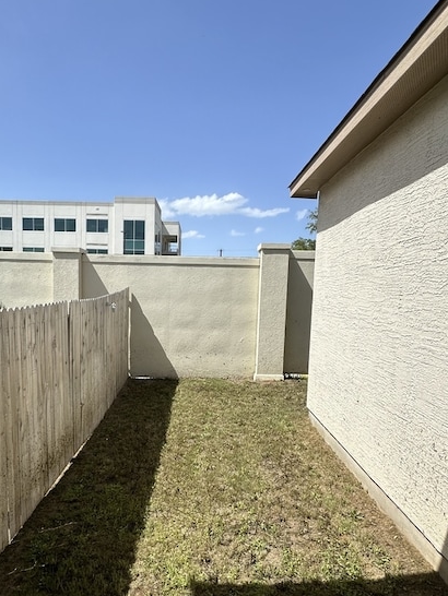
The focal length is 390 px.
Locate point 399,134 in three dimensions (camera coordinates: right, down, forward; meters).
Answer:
(1.50, -1.40, 3.72)

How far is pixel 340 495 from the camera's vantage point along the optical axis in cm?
376

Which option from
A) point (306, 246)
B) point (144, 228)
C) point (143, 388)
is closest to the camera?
point (143, 388)

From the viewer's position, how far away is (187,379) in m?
8.18

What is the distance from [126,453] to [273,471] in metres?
1.67

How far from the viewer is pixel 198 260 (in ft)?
27.0

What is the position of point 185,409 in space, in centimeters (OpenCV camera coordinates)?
(-63, 178, 605)

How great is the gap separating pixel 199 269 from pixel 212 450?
4502 mm

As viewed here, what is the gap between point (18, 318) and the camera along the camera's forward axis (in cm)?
273

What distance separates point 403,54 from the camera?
3.13 m

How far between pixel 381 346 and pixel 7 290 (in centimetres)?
716

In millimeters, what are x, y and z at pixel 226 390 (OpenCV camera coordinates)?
(25, 1768, 7345)

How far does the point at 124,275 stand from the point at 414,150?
5.91m

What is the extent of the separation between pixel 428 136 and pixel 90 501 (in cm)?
406

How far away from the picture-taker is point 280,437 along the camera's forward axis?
16.8ft

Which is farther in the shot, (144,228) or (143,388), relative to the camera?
(144,228)

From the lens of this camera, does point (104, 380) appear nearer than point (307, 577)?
No

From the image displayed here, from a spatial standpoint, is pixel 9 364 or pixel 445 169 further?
pixel 445 169

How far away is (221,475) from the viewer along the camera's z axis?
3912 millimetres

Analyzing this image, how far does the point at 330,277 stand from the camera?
18.1 feet

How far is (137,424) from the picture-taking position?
535cm

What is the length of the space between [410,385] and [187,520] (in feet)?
6.96

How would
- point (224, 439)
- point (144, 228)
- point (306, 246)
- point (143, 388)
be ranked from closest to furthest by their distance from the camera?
point (224, 439) < point (143, 388) < point (306, 246) < point (144, 228)
